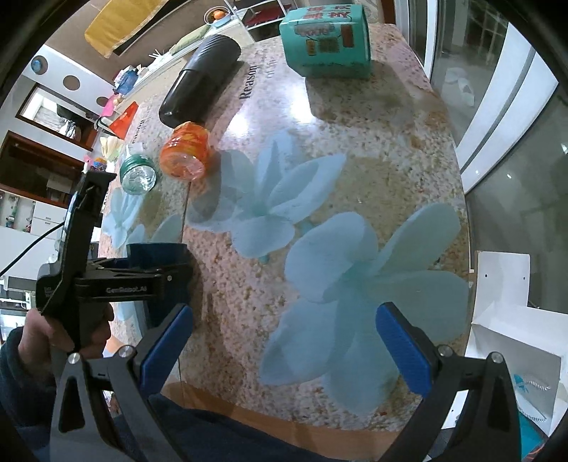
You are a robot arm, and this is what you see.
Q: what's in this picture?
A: a fisheye view of a speckled countertop with big pale blue flower shapes on it, a few containers along one side and a hand holding a black gripper device.
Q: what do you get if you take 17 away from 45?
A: 45 minus 17 is 28.
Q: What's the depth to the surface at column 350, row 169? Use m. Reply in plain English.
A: The distance from the camera to the surface at column 350, row 169 is 0.199 m.
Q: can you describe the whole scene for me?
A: a wide-angle camera looks down on a speckled stone-look counter decorated with large light blue flowers. a teal box, a black cylindrical container and an orange translucent item sit on it, and a person's hand holds a black handheld device on the left. dark gripper fingers with blue parts show at the bottom edge.
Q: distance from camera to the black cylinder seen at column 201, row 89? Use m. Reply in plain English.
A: From the lens, the black cylinder seen at column 201, row 89 is about 0.247 m away.
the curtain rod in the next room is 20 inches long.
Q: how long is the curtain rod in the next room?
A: it's 20 inches long.
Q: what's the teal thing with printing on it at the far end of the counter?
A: a teal box
